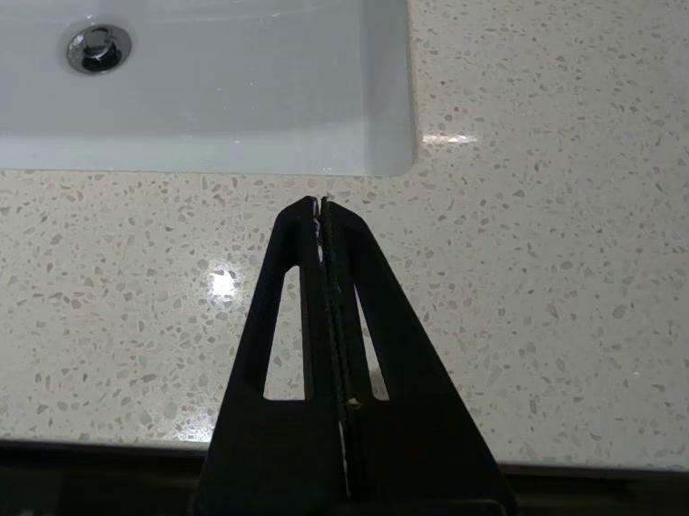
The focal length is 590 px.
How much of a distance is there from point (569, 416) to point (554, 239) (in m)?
0.060

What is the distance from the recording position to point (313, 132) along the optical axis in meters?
0.376

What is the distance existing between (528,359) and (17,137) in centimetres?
36.9

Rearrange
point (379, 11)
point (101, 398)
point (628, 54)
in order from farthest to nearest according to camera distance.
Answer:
point (379, 11)
point (628, 54)
point (101, 398)

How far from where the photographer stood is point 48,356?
17.6cm

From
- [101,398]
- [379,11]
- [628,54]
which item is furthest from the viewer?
[379,11]

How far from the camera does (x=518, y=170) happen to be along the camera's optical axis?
221 mm

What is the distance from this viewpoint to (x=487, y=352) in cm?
18.7

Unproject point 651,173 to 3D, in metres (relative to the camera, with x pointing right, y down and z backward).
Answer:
(0.109, -0.031, -0.222)

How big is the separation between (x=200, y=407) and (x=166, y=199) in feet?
0.268

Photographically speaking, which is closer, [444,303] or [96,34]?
[444,303]

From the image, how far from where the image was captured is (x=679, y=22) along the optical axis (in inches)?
10.36

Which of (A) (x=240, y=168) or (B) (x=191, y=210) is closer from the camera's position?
(B) (x=191, y=210)

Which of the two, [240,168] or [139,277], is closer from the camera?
[139,277]

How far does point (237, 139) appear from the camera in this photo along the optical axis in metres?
0.379

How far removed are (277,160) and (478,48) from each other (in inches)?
6.06

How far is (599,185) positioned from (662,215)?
0.022m

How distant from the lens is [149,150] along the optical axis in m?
0.380

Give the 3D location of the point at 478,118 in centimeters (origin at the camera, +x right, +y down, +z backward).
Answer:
(5.1, -5.5, -23.4)

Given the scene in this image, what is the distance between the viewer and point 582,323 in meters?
0.193

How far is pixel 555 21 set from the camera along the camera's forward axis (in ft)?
0.868

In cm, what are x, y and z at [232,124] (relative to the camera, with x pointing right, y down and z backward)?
(-7.6, -9.0, -38.6)

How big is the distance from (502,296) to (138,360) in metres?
0.118
